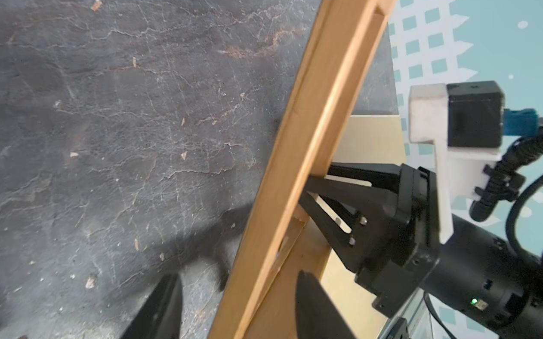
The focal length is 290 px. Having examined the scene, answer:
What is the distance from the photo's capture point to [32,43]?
13.2 cm

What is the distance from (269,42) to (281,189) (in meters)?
0.238

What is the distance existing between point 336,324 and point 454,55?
0.811 meters

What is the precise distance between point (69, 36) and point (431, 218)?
10.04 inches

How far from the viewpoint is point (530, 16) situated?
628 millimetres

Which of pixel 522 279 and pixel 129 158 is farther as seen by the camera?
pixel 522 279

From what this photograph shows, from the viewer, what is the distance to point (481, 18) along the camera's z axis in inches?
26.53

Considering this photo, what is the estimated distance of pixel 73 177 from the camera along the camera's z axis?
0.495ft

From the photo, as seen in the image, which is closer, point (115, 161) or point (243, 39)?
point (115, 161)

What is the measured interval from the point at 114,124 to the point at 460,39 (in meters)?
0.800

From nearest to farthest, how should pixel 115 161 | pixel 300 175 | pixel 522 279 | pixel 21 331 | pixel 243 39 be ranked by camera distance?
pixel 300 175
pixel 21 331
pixel 115 161
pixel 522 279
pixel 243 39

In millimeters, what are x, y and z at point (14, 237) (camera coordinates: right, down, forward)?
(-124, 31, 130)

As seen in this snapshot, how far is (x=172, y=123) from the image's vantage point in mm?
205

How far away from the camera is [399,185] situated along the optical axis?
0.772ft

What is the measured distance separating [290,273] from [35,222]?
0.168 metres

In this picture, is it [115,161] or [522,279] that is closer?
[115,161]

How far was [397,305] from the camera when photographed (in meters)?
0.223

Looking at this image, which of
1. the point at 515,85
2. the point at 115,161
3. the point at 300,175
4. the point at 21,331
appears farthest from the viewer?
the point at 515,85

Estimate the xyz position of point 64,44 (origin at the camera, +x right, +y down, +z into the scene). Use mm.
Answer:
(-118, -66, 144)

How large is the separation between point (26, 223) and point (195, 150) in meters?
0.115

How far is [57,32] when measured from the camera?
14.1 centimetres

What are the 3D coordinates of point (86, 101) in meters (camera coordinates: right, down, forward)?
(-0.110, -0.037, 0.155)

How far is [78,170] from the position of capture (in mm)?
153
